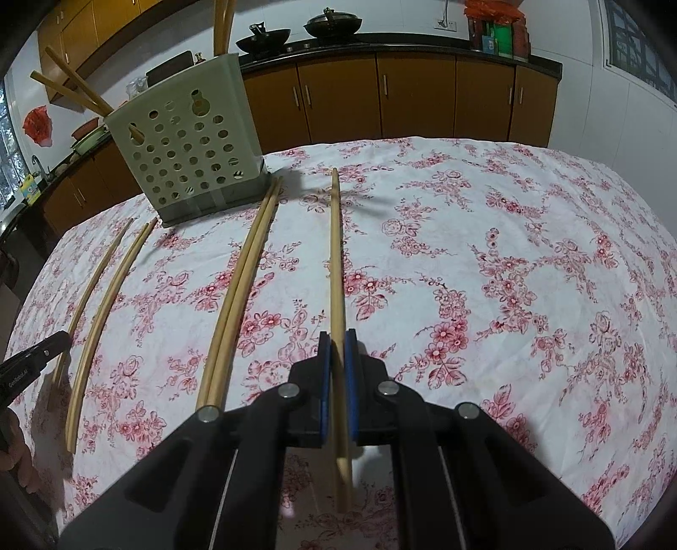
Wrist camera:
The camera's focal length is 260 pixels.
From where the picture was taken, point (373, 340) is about 5 in away.
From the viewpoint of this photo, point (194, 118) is 6 in away.
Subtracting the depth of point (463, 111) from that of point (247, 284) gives -36 in.
